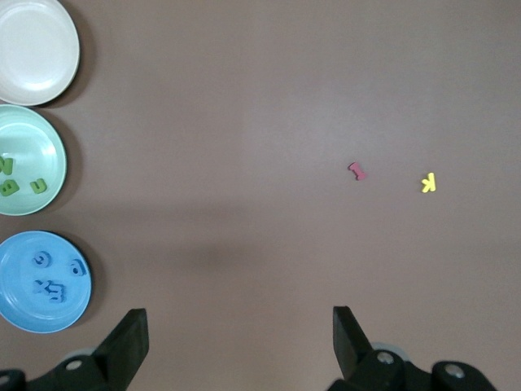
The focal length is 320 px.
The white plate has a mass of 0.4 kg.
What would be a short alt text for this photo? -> Colourful letters and plates on a table
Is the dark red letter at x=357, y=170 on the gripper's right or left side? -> right
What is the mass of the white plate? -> The white plate has a mass of 0.4 kg.
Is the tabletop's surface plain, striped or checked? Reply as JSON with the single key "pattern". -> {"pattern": "plain"}
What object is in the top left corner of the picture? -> A white plate
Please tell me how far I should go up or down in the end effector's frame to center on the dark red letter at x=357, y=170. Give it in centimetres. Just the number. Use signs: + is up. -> +6.0
